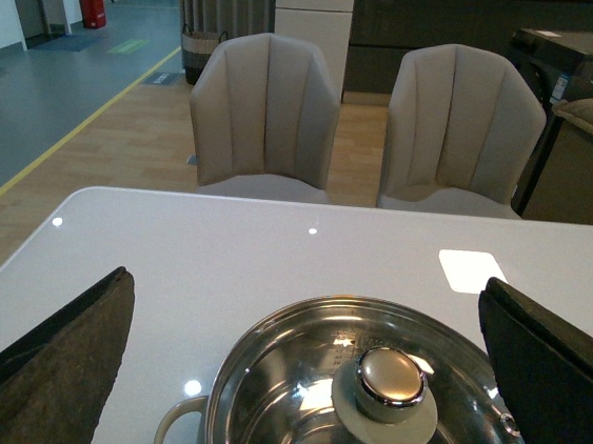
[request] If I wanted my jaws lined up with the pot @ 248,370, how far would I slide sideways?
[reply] I need to move sideways to line up with the pot @ 248,370, and the move is 0.024 m to the left.
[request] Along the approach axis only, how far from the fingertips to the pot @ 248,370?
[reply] Only counting the approach direction, the pot @ 248,370 is forward of the fingertip plane by 0.145 m.
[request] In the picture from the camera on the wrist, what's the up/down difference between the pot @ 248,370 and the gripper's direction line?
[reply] In the eye-in-hand camera, the up/down gap between the gripper's aim and the pot @ 248,370 is 0.221 m down.
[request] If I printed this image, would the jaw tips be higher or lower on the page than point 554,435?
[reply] In the image, the jaw tips appear higher than point 554,435.
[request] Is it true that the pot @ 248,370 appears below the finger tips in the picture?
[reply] Yes.
